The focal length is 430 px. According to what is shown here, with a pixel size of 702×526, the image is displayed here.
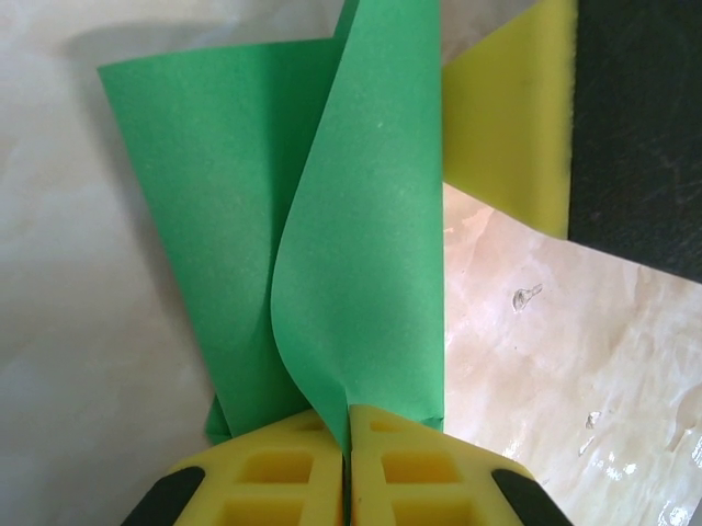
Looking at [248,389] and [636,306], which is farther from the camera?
[636,306]

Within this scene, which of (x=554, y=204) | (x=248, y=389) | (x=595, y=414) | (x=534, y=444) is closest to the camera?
(x=554, y=204)

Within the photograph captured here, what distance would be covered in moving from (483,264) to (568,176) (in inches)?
2.44

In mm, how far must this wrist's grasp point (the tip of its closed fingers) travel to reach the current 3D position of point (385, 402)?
9

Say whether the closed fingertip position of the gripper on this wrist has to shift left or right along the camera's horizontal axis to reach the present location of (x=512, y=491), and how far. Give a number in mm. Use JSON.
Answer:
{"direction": "right", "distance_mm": 22}

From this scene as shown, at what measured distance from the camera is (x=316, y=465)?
6.5cm

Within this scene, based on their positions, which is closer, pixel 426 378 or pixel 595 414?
pixel 426 378

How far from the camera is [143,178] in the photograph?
6.4 cm

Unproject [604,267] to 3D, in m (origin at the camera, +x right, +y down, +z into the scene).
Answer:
(0.092, 0.000, 0.150)

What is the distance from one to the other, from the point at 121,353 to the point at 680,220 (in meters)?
0.079

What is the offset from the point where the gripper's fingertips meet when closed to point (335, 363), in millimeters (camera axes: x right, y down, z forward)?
(-3, -15, -8)

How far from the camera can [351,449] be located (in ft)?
0.250

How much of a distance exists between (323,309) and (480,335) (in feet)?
0.184

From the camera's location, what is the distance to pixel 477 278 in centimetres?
11.4

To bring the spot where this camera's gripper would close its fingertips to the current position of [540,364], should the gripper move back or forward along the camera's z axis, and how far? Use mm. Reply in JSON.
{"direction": "forward", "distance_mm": 42}

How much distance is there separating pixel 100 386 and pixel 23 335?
0.013 m

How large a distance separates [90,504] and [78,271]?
0.038 m

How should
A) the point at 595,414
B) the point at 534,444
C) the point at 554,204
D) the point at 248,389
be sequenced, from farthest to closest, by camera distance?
the point at 595,414, the point at 534,444, the point at 248,389, the point at 554,204

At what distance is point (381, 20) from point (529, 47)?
0.025m

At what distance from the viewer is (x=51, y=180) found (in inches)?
2.38

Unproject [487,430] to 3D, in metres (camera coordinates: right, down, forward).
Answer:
(0.042, 0.048, 0.125)

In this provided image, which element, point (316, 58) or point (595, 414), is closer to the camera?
point (316, 58)

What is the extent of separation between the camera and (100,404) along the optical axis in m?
0.068

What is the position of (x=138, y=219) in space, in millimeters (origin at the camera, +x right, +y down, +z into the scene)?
(-32, -7, 67)

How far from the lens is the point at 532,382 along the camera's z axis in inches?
5.30

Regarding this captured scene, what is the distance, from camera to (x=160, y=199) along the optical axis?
6.6 centimetres

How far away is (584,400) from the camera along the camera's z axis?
0.155 meters
